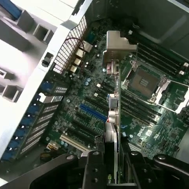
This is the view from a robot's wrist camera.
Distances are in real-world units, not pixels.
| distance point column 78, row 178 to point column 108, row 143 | 4.6 centimetres. |
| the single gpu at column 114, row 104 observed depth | 15.5 centimetres. |
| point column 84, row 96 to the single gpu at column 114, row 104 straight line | 20.7 centimetres. |
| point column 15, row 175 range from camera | 23.5 centimetres. |
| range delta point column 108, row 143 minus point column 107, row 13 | -16.2 centimetres. |
